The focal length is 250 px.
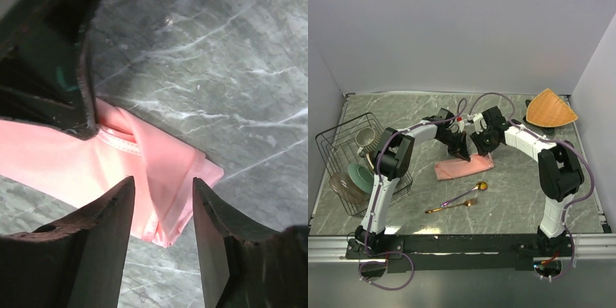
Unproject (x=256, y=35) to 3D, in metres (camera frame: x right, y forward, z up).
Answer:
(0.065, 0.155, 0.075)

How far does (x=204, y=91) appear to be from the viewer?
0.172m

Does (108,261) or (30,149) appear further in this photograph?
(30,149)

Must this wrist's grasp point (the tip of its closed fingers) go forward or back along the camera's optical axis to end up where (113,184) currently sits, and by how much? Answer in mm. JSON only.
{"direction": "forward", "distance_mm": 34}

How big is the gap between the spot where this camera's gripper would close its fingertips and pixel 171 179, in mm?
21

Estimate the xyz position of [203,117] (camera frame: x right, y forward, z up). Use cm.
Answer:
(3.5, 17.8, 2.6)

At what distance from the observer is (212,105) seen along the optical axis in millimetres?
174

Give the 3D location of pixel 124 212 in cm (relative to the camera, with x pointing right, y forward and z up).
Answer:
(-1.3, 11.9, -2.7)

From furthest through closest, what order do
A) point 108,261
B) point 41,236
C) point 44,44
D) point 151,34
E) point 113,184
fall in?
point 113,184, point 151,34, point 44,44, point 108,261, point 41,236

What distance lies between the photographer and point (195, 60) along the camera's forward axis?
0.543 feet

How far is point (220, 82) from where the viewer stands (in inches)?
6.62

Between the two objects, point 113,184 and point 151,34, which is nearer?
point 151,34

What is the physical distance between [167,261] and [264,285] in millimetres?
201

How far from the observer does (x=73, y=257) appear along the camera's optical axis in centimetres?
6.1

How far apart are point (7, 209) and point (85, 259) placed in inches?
7.64

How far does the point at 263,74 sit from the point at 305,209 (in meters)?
0.113

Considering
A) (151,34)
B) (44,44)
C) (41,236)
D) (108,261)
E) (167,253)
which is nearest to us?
(41,236)

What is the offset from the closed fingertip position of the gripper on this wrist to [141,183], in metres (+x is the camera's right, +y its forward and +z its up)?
(-0.014, 0.030, -0.003)

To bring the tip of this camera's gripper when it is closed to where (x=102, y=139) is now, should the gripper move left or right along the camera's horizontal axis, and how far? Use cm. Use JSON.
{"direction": "left", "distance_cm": 4.1}

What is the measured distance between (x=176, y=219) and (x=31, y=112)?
11.4cm

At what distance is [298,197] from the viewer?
19.0 centimetres

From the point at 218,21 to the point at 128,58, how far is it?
6.3 cm

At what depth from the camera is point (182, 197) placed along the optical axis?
0.170 metres

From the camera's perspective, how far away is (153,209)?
183mm

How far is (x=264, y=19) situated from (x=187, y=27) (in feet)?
0.158

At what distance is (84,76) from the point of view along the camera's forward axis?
0.405 feet

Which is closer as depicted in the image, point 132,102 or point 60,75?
point 60,75
